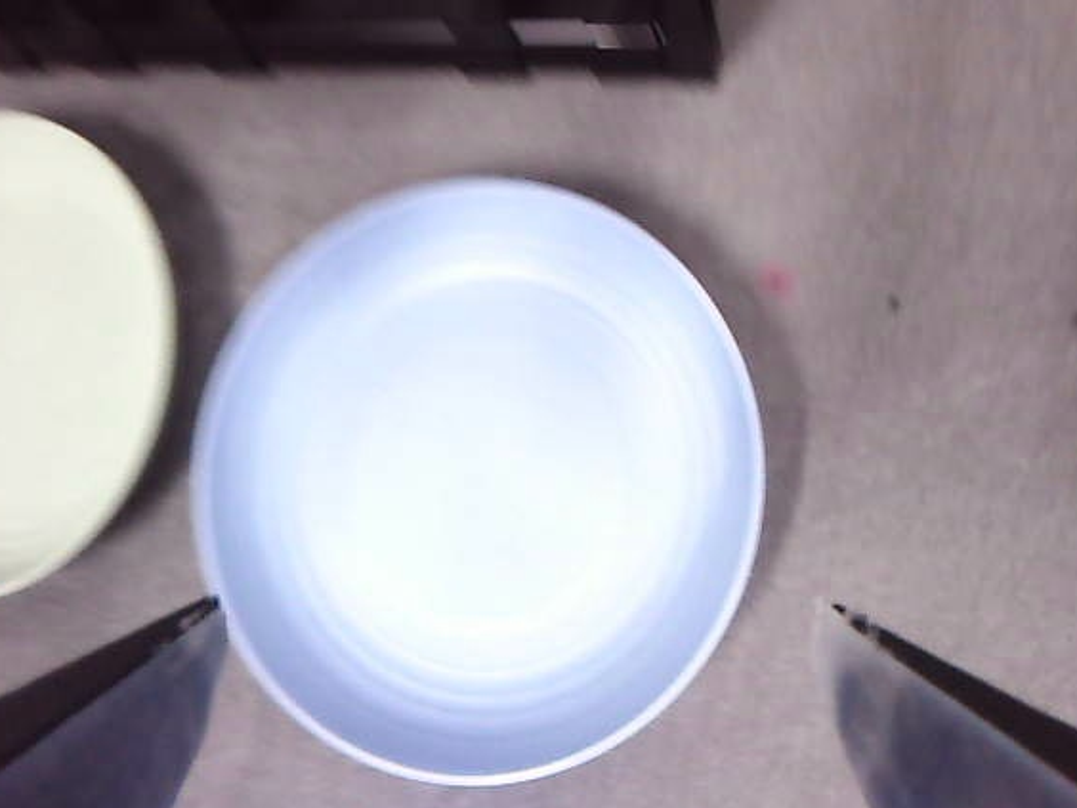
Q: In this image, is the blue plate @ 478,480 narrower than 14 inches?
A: Yes.
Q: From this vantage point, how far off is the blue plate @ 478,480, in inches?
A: 12.2 inches.
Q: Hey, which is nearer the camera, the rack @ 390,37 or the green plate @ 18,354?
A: The rack.
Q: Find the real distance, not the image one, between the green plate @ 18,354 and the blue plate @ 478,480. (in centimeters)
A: 21.6 centimeters.
